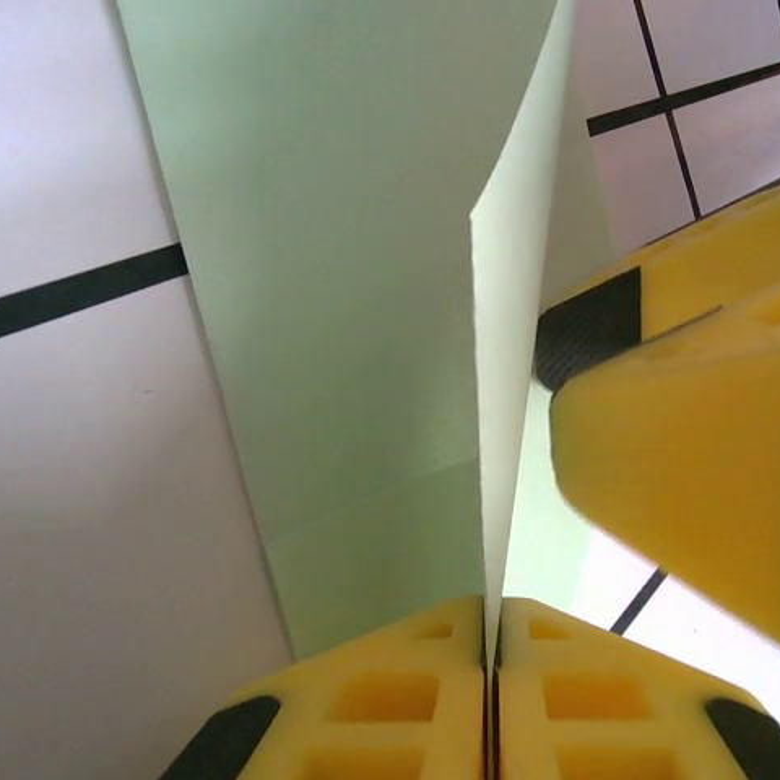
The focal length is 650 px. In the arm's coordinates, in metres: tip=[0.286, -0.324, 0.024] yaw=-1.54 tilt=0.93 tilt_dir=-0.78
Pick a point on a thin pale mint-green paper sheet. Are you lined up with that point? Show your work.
Thin pale mint-green paper sheet: at (332, 137)
Going straight down, the gripper lands at: (492, 627)
Offset right in the image ≈ -0.021 m
Offset up in the image ≈ 0.074 m
Image right, in the arm's axes = (cos(yaw), sin(yaw)) = (cos(-1.54), sin(-1.54)) = (0.031, -1.000)
Image up, in the arm's axes = (-sin(yaw), cos(yaw)) = (1.000, 0.031)
Move = offset right × image right + offset up × image up = -0.021 × (0.031, -1.000) + 0.074 × (1.000, 0.031) = (0.073, 0.023) m
Target = tip + move = (0.286, -0.324) + (0.073, 0.023) = (0.359, -0.301) m
Length of the move = √(0.073² + 0.023²) = 0.077 m
Lined up (within 0.02 m)? 0.077 ≥ 0.02, so no
